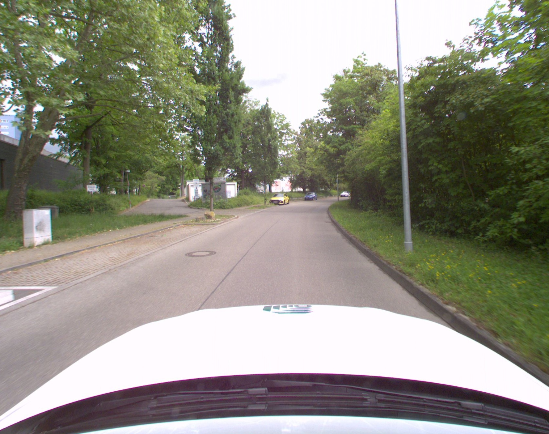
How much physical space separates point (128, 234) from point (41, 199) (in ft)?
50.3

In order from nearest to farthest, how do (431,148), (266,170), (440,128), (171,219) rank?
(440,128), (431,148), (171,219), (266,170)

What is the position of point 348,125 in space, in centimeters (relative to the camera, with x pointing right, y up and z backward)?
(563, 676, -2191)

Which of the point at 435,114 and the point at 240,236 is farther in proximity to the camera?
the point at 240,236

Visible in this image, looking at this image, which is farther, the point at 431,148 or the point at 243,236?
the point at 243,236

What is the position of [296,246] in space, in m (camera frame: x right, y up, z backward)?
(0.64, -0.82, -8.62)

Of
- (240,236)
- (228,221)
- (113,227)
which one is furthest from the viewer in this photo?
(228,221)

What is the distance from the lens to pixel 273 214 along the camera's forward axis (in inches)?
856

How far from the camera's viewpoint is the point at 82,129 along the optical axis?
26.3 m

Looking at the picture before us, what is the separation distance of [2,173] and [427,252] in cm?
3579

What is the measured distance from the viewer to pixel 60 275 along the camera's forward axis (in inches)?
235

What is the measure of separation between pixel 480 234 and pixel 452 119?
111 inches

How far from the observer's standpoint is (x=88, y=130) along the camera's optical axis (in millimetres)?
27590

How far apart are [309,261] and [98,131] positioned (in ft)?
109

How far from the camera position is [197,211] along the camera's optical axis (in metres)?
25.8

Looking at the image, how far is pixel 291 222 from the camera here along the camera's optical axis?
1589cm

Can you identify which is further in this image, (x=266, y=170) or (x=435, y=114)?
(x=266, y=170)

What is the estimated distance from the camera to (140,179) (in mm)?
48541

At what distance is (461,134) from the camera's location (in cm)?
656

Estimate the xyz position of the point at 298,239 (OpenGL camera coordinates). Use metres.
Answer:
(0.83, -0.72, -10.07)

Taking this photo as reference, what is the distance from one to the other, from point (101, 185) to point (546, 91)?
36002 mm

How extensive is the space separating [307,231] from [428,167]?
5475 millimetres

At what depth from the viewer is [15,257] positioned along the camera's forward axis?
7.65 meters
